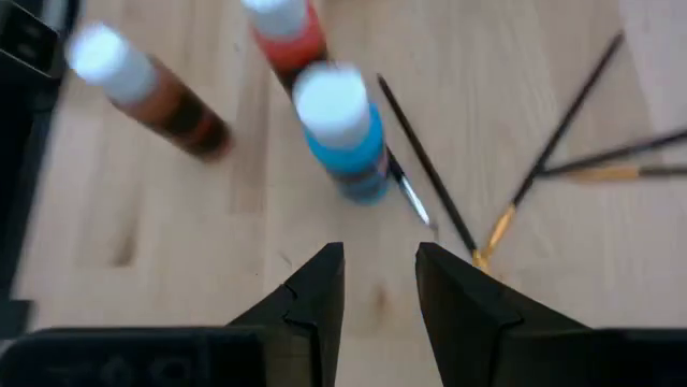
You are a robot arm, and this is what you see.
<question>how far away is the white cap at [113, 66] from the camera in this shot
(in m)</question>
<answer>0.155 m</answer>
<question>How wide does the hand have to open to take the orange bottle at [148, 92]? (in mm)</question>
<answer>31 mm</answer>
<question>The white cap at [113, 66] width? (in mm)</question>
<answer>26 mm</answer>
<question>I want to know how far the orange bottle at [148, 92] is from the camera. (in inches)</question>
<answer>6.8 in</answer>
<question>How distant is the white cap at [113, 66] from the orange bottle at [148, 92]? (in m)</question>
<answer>0.020 m</answer>
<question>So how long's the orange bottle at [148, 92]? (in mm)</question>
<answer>103 mm</answer>
